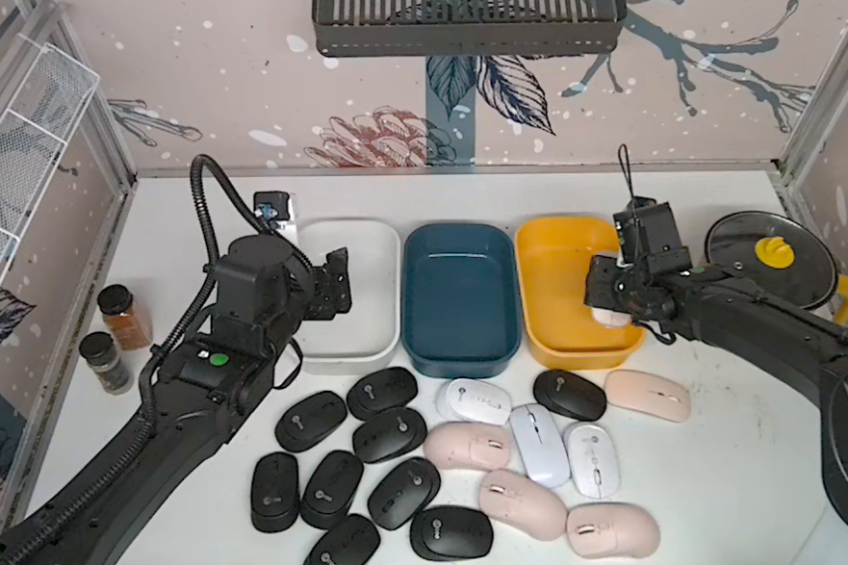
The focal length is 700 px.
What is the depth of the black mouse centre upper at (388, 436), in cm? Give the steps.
True size ≈ 9.5 cm
Endpoints: (352, 436), (425, 436)
Size in pixels = 425 - 352 = 73 px
Distance = focal length · true size / size in pixels = 700 · 9.5 / 73 = 91.1 cm
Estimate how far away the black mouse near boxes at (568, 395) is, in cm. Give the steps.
True size ≈ 10.6 cm
Endpoints: (531, 379), (606, 411)
Size in pixels = √((606 - 531)² + (411 - 379)²) = 82 px
Distance = focal length · true size / size in pixels = 700 · 10.6 / 82 = 90.5 cm
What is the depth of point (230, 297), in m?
0.615
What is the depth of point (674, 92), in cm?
117.2
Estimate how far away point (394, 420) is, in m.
0.905
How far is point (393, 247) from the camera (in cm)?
105.3
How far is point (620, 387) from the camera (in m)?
0.958
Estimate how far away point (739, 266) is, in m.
0.939
